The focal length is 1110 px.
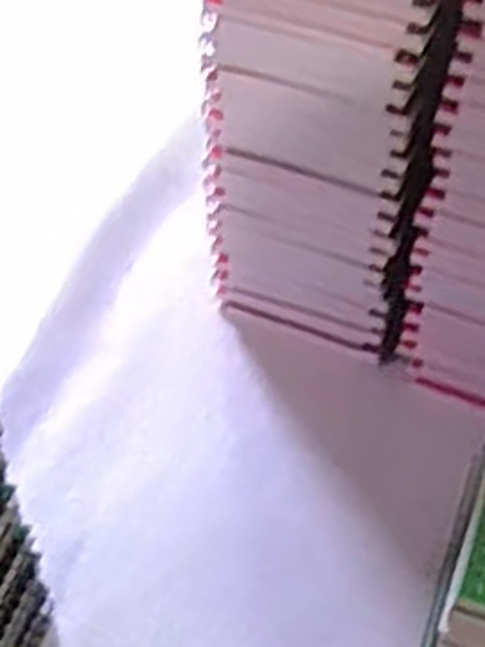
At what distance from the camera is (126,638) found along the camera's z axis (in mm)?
437

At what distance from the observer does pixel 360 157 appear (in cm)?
45.1

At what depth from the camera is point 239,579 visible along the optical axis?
18.01 inches

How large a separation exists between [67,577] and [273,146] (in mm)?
196

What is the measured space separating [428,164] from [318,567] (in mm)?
170

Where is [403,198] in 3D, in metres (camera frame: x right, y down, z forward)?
(0.067, -0.052, 0.462)

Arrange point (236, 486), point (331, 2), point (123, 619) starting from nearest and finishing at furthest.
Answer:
1. point (331, 2)
2. point (123, 619)
3. point (236, 486)

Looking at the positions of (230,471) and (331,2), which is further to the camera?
(230,471)

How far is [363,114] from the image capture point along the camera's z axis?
433 mm

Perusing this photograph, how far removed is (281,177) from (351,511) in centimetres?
14.7

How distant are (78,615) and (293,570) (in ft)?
0.288

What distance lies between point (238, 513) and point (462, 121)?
189 millimetres

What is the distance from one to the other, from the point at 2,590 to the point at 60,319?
0.620 feet

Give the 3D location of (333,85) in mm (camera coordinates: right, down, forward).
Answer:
(35, -93, 429)

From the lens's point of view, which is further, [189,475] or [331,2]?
[189,475]

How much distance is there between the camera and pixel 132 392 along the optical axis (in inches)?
20.41

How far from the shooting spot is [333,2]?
0.402 metres

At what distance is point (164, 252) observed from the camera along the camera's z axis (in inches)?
22.27

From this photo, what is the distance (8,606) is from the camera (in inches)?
15.86

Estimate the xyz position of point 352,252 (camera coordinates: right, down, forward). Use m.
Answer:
(0.049, -0.031, 0.488)

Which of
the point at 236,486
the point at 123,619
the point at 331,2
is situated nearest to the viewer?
the point at 331,2

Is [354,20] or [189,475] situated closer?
[354,20]

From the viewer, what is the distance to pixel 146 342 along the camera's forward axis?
21.10 inches
